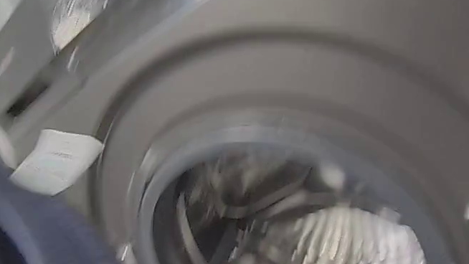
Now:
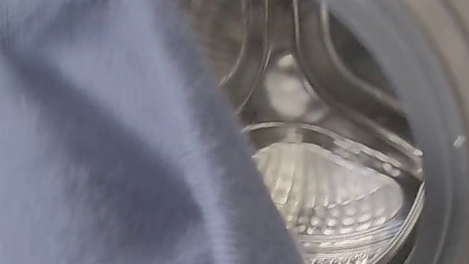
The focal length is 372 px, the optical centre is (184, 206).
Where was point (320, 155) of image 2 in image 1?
[365, 215]
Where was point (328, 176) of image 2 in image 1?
[373, 229]
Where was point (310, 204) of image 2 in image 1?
[359, 250]
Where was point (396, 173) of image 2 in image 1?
hidden
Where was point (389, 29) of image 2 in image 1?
[403, 204]
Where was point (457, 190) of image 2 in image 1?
out of view
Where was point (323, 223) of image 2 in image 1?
out of view
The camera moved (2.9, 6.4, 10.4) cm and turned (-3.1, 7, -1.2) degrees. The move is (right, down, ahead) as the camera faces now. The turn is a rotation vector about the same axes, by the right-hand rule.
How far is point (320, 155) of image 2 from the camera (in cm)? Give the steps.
In image 1: (365, 215)
Lens distortion: too large to triangulate
Depth by eye: about 47.9 cm
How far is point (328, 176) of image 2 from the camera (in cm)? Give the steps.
In image 1: (373, 229)
Lens distortion: too large to triangulate
Depth by eye: about 48.4 cm
